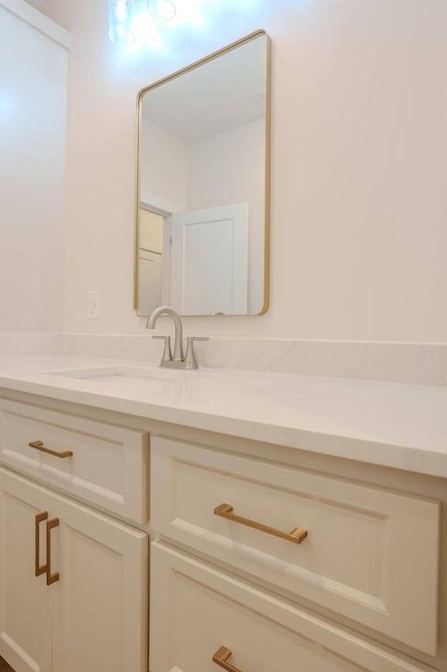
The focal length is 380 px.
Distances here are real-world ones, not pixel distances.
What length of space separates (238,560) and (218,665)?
18cm

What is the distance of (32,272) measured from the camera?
68.1 inches

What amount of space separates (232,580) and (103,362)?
41.4 inches

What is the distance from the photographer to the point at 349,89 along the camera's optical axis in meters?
1.03

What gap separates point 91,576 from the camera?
30.7 inches

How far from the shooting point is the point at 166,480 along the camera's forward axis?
2.14 feet

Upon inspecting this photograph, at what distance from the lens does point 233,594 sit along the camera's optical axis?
22.4 inches

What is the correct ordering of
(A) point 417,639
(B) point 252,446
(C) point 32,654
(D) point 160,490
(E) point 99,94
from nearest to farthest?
(A) point 417,639, (B) point 252,446, (D) point 160,490, (C) point 32,654, (E) point 99,94

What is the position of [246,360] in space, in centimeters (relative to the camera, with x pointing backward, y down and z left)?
(-121, 8, -8)

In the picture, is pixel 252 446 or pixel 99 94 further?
pixel 99 94

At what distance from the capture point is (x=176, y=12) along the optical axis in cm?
137

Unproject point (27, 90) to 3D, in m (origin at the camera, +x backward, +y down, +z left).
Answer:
(-1.68, -1.08, 0.86)

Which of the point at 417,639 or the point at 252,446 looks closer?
the point at 417,639

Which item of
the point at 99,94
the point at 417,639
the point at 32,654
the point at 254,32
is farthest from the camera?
the point at 99,94

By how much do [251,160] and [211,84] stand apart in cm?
34

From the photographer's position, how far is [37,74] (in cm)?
171

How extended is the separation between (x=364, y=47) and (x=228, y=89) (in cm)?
44

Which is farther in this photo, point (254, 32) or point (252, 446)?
point (254, 32)

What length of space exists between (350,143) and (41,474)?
1.15m

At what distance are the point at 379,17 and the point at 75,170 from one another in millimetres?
1382

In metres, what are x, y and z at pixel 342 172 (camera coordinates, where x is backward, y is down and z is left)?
(-1.04, -0.46, -0.33)

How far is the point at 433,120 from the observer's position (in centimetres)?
90

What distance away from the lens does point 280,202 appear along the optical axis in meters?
1.16
